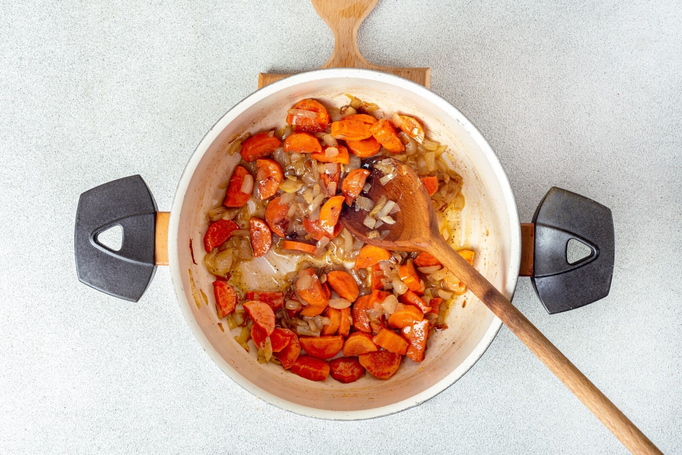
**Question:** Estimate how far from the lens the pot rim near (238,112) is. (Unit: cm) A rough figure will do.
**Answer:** Somewhere near 36 cm.

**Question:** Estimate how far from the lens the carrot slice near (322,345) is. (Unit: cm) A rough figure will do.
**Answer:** Somewhere near 41 cm.

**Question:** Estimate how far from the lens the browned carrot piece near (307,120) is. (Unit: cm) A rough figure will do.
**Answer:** Somewhere near 41 cm.

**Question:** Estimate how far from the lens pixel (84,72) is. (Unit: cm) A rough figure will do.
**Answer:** Somewhere near 48 cm.

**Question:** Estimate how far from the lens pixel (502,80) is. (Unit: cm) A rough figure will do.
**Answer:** Somewhere near 47 cm.

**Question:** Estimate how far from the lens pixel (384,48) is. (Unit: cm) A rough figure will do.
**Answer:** Somewhere near 47 cm.

